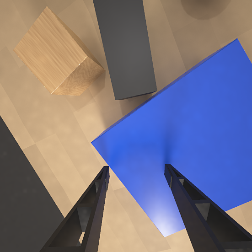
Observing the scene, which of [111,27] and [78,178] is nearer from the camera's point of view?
[111,27]

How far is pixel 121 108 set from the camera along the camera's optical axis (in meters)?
0.210

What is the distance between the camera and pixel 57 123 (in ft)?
0.754

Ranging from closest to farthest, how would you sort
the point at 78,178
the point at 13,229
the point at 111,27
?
the point at 111,27 → the point at 78,178 → the point at 13,229

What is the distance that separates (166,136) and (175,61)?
0.119m

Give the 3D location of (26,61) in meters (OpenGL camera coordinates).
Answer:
(-0.112, 0.072, -0.141)

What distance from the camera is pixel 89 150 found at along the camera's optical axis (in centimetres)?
23.4

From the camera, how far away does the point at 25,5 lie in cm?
19.4

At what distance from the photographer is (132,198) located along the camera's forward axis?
0.804 ft

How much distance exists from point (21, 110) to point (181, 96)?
271 mm

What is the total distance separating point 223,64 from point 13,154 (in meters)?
1.402

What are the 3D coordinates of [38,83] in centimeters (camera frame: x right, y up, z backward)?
(-15.2, 7.4, -21.8)

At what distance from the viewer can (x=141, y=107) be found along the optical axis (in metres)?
0.141

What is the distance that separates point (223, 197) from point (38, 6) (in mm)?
373

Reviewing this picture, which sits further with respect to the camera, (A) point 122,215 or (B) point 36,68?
(A) point 122,215

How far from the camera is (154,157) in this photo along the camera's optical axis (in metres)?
0.152

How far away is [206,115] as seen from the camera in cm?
13.5

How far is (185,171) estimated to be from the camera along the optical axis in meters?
0.151

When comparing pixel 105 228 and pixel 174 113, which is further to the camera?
pixel 105 228

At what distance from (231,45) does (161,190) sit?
174 mm

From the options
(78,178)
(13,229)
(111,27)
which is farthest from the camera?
(13,229)

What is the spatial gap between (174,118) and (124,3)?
12.6cm

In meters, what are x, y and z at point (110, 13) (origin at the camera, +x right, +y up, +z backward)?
(-0.016, 0.113, -0.126)
